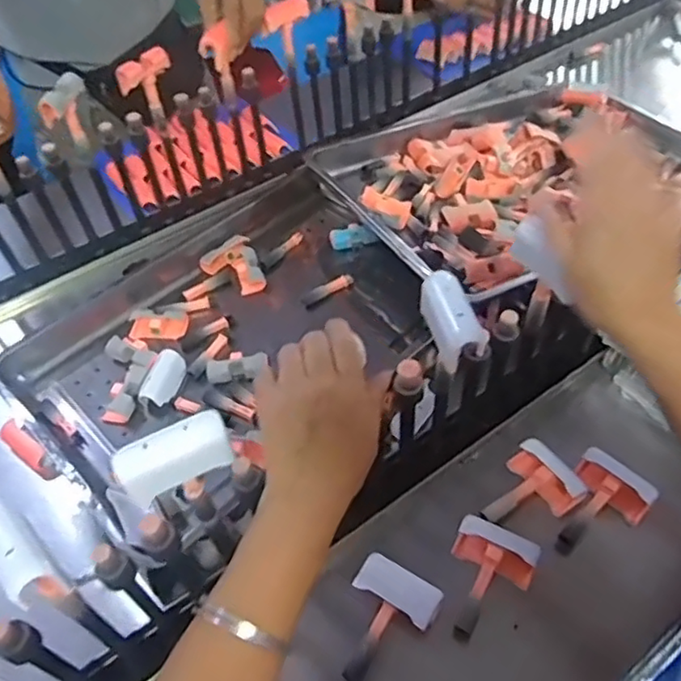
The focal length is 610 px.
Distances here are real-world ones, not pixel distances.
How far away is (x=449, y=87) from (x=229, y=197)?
0.513 m

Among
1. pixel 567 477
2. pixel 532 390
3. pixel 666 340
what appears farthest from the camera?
pixel 532 390

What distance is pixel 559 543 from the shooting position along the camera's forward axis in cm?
59.7

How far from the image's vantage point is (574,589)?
0.673 m

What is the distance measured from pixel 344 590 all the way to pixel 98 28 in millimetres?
1070

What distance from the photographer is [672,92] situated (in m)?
1.512

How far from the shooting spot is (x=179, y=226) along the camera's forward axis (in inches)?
38.73

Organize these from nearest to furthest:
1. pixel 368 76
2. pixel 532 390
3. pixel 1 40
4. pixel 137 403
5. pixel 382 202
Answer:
pixel 532 390 → pixel 137 403 → pixel 382 202 → pixel 368 76 → pixel 1 40

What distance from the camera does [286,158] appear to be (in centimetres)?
106.1

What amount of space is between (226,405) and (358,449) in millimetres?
351

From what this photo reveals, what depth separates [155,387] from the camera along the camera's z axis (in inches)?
29.66

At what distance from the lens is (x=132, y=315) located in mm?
837

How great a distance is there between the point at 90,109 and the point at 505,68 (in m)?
0.842

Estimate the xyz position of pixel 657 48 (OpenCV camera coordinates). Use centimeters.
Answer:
(72.0, -66.3, 139.7)

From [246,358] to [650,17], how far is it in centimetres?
125.0

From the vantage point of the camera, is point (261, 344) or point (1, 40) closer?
point (261, 344)

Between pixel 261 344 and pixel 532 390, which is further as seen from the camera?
pixel 261 344

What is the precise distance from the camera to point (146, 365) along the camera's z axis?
774mm

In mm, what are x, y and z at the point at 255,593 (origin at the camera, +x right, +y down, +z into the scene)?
(-49, 146, 356)

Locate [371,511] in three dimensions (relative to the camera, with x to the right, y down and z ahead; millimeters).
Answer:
(31, 171, 613)

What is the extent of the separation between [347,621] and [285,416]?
25.3 centimetres

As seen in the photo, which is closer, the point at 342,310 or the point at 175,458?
the point at 175,458

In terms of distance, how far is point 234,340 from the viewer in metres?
0.832
